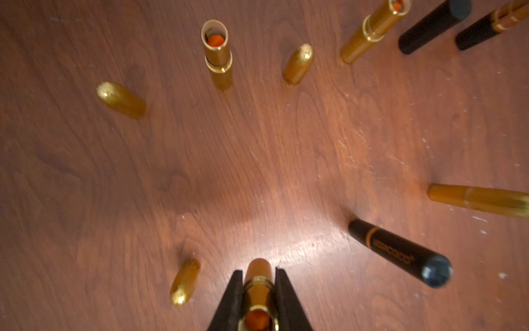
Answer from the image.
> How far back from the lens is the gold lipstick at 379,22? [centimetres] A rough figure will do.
13
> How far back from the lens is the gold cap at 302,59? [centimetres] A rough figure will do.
14
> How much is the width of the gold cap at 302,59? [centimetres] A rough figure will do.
2
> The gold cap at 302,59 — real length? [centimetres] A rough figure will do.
4
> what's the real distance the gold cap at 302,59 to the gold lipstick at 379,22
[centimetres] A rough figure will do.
6
